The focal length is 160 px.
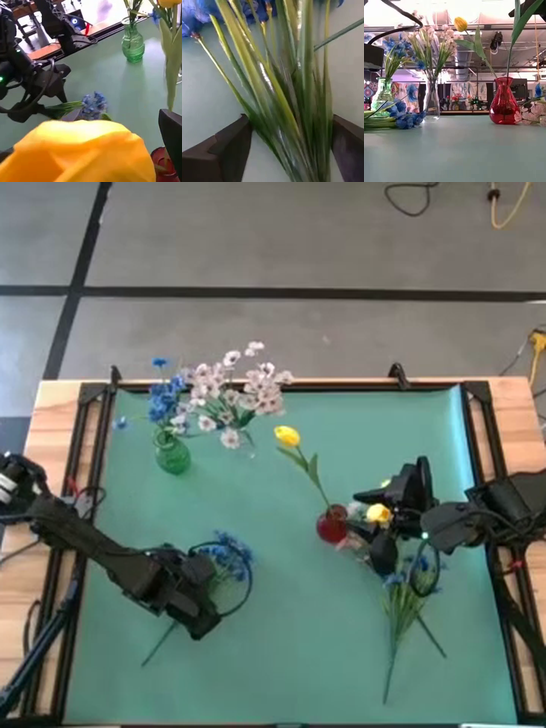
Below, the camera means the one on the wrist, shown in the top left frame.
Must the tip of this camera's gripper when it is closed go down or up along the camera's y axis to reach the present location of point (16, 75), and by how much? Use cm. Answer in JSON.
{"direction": "up", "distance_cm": 5.0}

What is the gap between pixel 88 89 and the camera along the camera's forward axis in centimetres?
50.7

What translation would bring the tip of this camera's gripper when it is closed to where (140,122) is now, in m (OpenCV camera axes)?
(0.094, 0.056, 0.272)

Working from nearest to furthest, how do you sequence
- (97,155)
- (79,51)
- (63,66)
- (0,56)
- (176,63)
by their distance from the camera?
1. (97,155)
2. (176,63)
3. (0,56)
4. (63,66)
5. (79,51)

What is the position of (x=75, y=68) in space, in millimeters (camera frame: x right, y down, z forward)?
(-54, -81, 599)

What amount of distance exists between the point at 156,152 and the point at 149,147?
115mm

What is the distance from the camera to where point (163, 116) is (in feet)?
0.311

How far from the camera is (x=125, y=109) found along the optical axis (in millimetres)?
417

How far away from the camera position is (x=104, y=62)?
0.574 m

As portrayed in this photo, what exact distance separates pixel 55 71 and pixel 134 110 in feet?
0.755

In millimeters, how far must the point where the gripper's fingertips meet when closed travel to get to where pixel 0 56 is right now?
298

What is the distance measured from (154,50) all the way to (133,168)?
543 mm

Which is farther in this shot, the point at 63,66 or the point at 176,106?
the point at 63,66

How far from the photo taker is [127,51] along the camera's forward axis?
19.93 inches

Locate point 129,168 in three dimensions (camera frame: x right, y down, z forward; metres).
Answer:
(0.016, 0.032, 0.066)

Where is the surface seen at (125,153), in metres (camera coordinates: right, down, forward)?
(0.014, 0.026, 0.066)

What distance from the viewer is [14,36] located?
334 mm

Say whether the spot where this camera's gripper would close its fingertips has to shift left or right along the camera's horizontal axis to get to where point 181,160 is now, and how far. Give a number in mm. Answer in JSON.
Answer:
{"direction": "right", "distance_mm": 22}

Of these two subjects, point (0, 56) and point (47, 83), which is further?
point (47, 83)

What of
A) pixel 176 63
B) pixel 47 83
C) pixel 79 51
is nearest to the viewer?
pixel 176 63

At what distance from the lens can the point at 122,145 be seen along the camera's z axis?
6.7cm

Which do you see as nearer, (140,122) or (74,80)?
(140,122)

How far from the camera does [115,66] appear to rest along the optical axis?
54.4cm

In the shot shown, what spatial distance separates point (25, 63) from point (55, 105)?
6.39 inches

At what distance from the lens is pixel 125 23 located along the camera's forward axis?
0.461 metres

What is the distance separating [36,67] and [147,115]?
28.5 cm

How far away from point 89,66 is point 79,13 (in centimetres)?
179.8
